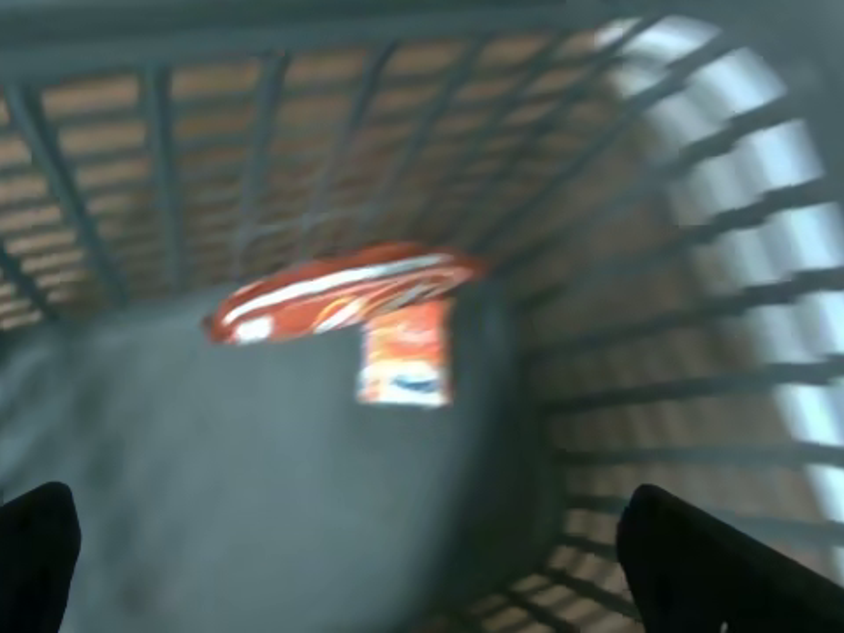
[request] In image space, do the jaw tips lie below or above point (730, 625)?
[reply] above
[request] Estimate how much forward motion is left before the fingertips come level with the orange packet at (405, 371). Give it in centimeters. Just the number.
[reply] 23.3
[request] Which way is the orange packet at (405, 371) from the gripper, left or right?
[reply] right
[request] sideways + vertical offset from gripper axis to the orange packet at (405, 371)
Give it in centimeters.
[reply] 3.7 right and 11.4 down
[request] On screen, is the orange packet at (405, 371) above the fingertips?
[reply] yes
